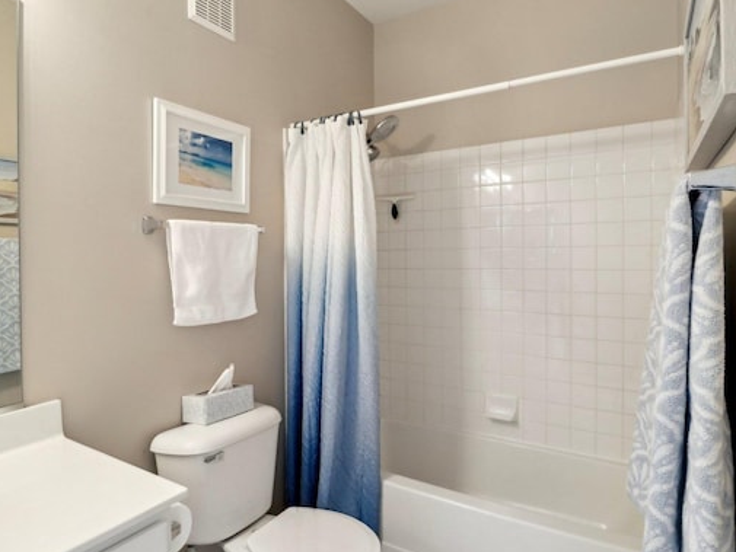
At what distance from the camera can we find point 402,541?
1.72m

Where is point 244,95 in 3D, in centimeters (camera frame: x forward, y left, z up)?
(176, 49, 72)

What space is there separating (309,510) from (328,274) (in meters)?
0.85

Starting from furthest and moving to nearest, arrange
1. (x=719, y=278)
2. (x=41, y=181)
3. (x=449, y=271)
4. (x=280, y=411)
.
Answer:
(x=449, y=271) > (x=280, y=411) > (x=41, y=181) > (x=719, y=278)

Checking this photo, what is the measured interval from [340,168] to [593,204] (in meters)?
1.16

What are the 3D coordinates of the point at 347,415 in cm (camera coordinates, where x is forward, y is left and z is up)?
(182, 8, -56)

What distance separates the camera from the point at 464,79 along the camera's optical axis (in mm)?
2356

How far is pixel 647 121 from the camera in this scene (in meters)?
1.94

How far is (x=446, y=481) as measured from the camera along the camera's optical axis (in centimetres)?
233

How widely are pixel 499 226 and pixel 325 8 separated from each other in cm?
138

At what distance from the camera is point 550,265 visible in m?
2.12

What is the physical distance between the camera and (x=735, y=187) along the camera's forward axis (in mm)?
608

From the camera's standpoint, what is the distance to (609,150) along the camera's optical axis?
1.99m

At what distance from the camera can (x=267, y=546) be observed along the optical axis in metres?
1.37

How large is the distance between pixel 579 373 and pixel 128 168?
6.59 ft

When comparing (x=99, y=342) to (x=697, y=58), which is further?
(x=99, y=342)

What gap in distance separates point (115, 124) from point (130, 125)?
0.05 meters

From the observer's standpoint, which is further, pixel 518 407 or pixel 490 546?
pixel 518 407

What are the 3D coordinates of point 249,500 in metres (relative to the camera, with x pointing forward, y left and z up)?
(1.53, 0.40, -0.76)

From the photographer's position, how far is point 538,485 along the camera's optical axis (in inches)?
84.1

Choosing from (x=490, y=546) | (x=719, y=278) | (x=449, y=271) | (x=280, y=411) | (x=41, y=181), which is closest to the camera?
(x=719, y=278)

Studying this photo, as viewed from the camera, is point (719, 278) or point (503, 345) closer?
point (719, 278)

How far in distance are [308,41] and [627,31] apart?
1445 mm
